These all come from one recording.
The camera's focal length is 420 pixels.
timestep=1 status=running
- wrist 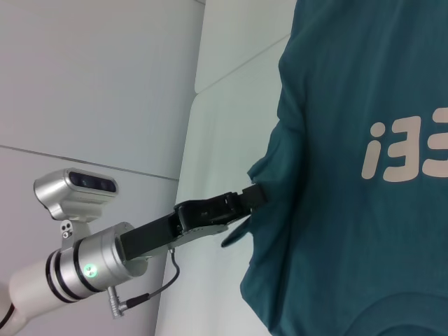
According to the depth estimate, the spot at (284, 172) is 18.7 in from the camera.
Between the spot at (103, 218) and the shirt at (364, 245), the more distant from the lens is the spot at (103, 218).
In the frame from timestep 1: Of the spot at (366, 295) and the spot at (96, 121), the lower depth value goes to the spot at (366, 295).
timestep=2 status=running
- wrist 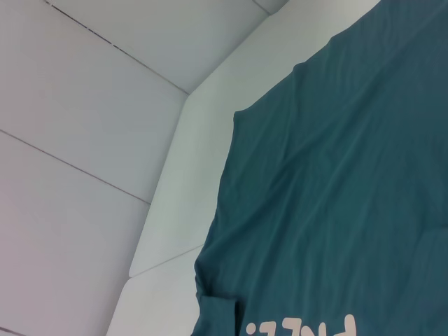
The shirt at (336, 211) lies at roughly 18.9 in from the camera.
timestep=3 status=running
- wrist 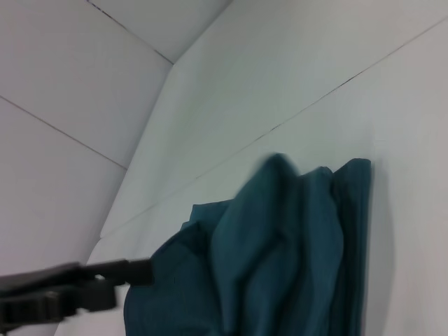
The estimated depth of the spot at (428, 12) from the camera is 15.3 in.
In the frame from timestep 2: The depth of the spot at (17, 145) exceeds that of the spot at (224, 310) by 16.5 in.
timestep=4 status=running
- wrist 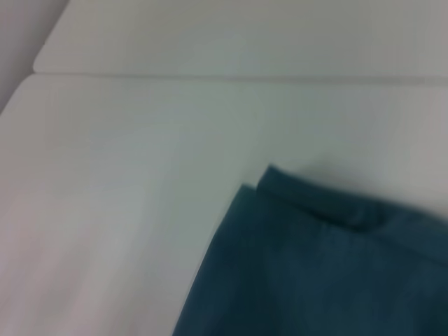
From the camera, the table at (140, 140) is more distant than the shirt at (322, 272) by 6.9 in.
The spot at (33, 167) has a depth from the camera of 21.7 in.
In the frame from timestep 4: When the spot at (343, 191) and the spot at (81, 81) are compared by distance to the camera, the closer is the spot at (343, 191).
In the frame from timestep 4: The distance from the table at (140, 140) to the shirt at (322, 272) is 10.3 in.
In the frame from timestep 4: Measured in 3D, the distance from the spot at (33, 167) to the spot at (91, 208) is 5.7 in.
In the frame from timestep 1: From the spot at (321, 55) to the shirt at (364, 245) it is 8.7 in.
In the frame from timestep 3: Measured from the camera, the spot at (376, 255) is 11.5 in away.
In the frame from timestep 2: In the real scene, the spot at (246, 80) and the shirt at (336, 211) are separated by 20.6 in, point to point.
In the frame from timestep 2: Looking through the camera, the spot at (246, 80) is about 36.8 in away.
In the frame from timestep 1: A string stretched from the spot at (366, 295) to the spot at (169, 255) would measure 21.0 in.
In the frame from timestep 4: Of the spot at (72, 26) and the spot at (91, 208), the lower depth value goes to the spot at (91, 208).
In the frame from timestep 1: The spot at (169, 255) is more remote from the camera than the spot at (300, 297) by 16.1 in.
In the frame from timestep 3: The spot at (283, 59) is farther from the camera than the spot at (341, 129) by 8.2 in.
